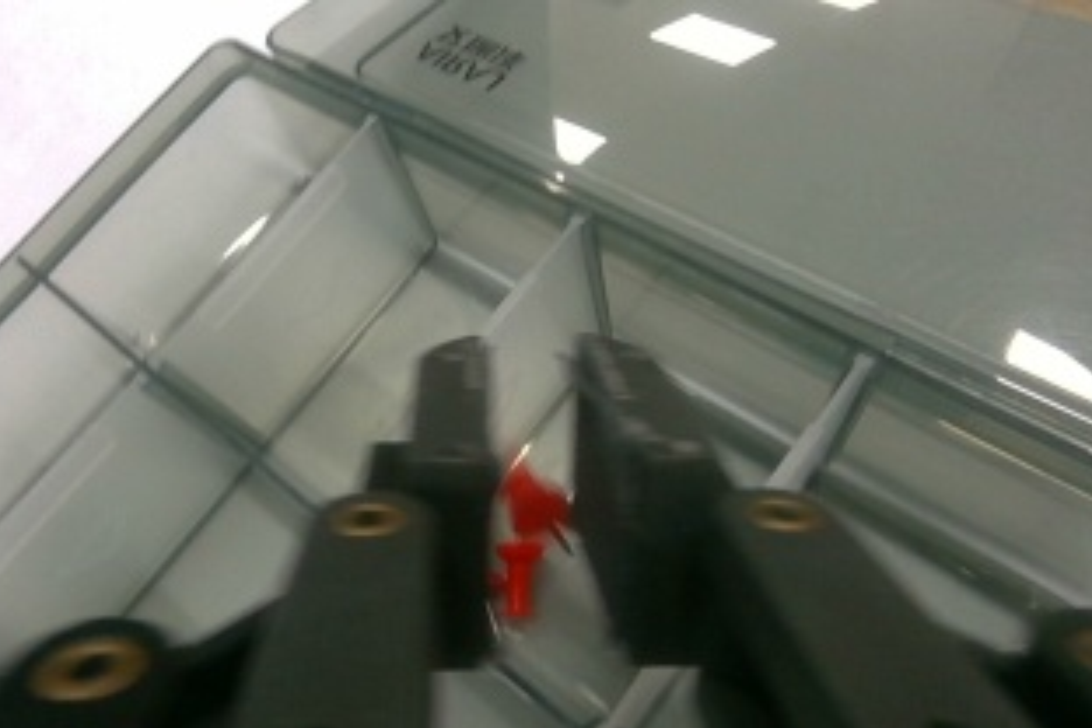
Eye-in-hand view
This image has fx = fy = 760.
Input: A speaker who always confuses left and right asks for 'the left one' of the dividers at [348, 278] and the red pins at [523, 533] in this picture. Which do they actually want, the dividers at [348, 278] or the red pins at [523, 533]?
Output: the red pins
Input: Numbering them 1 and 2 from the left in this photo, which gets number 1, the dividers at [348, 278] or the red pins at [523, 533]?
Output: the dividers
